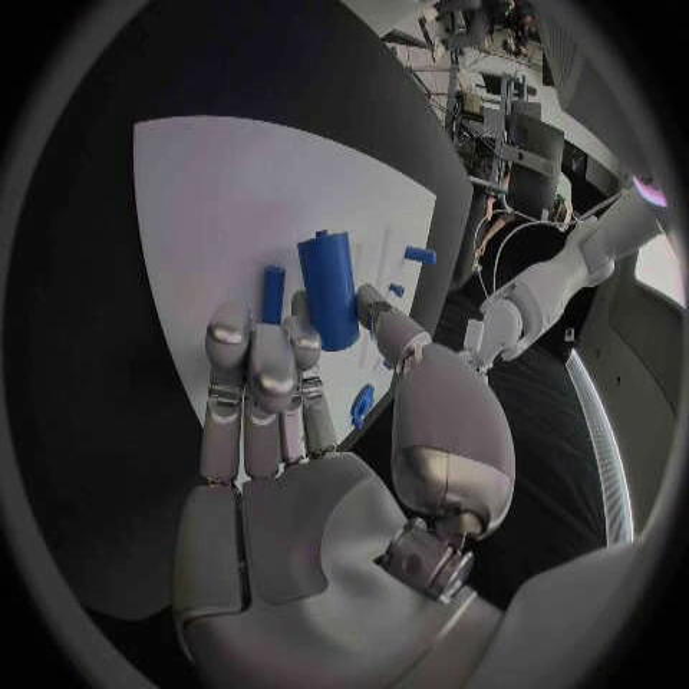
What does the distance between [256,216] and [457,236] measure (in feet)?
1.960

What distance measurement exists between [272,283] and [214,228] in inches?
1.87

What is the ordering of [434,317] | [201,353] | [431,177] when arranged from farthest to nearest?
[434,317] → [431,177] → [201,353]

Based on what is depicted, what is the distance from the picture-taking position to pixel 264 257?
12.4 cm

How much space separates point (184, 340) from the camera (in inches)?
4.03

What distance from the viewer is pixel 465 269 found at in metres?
1.242

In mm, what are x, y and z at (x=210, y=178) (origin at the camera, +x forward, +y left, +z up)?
(78, 72, 73)

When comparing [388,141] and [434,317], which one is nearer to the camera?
[388,141]

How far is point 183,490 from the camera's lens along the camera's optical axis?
139mm

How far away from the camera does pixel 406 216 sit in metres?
0.230

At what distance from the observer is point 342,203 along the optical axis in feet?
0.494

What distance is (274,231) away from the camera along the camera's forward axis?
121mm

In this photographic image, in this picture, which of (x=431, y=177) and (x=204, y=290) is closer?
(x=204, y=290)

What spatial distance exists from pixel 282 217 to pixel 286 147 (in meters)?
0.040

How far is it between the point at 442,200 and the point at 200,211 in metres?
0.409

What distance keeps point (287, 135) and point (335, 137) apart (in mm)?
46

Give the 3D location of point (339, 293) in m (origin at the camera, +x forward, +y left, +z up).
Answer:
(0.113, 0.000, 0.023)

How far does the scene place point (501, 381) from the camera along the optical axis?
3.857 feet

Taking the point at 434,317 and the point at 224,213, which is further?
the point at 434,317

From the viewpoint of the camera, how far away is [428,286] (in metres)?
0.430

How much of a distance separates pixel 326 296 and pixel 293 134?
0.309 feet

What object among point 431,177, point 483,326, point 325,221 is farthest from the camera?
point 483,326

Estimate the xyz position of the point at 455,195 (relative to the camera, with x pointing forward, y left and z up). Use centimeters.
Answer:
(36.7, -28.3, 28.7)
